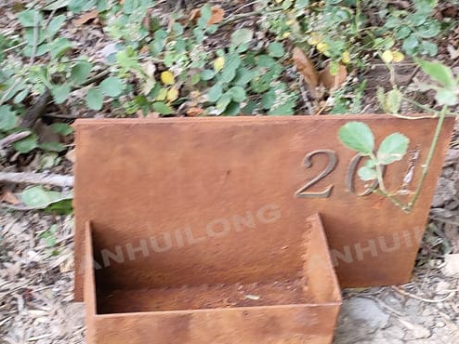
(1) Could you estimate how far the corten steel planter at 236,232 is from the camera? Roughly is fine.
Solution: 132cm
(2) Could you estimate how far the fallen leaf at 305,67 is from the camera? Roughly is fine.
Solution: 154cm
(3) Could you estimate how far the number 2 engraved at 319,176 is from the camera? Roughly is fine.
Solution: 129cm
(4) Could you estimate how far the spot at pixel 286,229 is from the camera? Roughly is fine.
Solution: 133cm
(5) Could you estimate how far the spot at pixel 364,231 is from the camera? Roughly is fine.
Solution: 135cm
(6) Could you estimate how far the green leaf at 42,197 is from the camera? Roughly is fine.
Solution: 139cm
